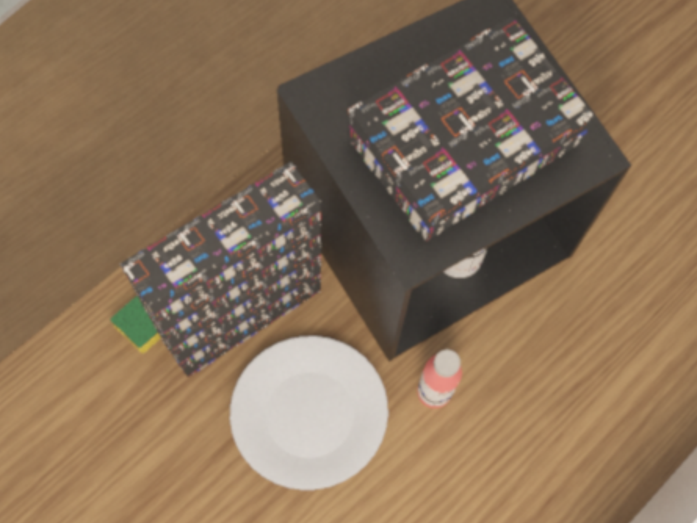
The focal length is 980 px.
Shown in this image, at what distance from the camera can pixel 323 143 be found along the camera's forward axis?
43.12 inches

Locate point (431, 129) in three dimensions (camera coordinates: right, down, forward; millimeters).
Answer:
(87, -139, 1035)

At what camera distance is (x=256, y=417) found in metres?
1.268

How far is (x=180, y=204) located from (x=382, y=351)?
36.00 inches

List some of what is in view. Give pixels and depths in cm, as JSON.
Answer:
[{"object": "bottle", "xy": [439, 379], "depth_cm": 117.5}, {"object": "box", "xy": [232, 268], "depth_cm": 107.1}, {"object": "plate", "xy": [309, 412], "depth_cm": 127.6}]

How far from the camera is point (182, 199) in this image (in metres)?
2.103

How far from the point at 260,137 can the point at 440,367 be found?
1.118 metres

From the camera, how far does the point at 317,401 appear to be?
4.205ft

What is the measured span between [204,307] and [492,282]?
421 millimetres

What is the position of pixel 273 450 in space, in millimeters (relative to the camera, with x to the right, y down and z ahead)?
(-94, 238, 1255)

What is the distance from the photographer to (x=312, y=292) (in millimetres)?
1318

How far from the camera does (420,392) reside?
4.144 ft

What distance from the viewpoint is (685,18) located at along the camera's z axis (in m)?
1.515

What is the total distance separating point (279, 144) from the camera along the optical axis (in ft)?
4.645

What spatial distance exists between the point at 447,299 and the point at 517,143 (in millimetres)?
350
